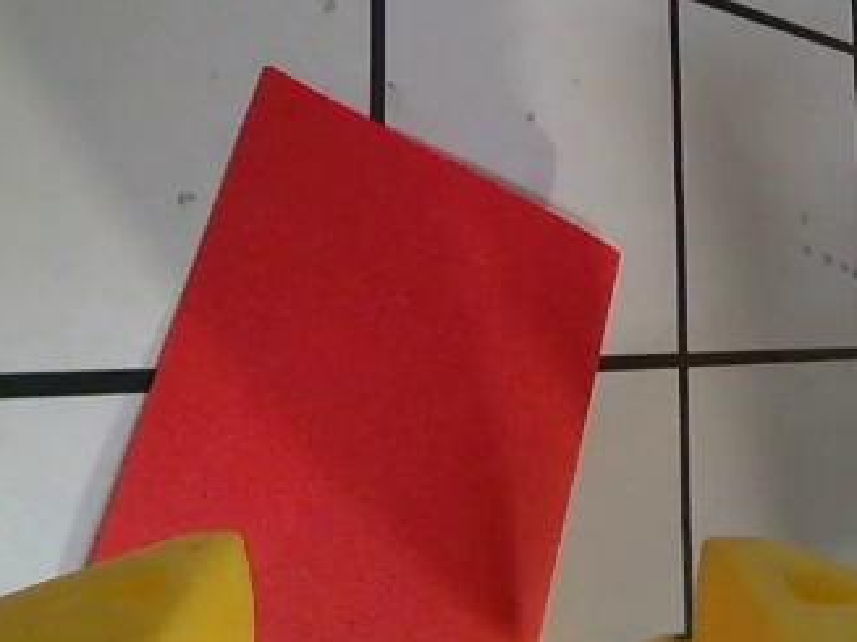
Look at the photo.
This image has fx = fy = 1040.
[request] Is the sheet at (378, 362) at a distance of less than 3 in from the tips of the gripper fingers? Yes or no?
[reply] No
